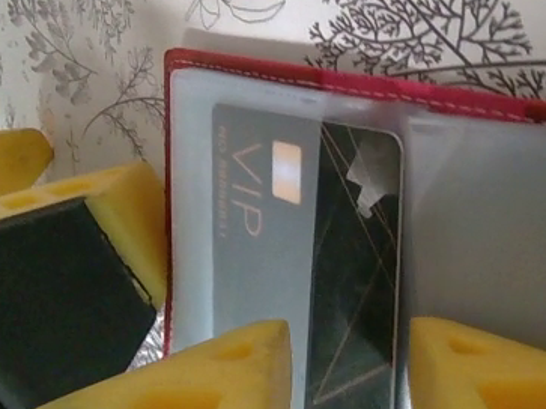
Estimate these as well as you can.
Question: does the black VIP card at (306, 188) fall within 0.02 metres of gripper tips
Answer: No

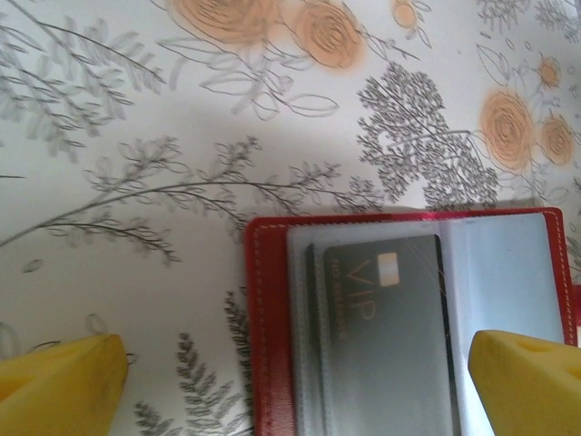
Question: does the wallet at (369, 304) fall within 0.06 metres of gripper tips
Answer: Yes

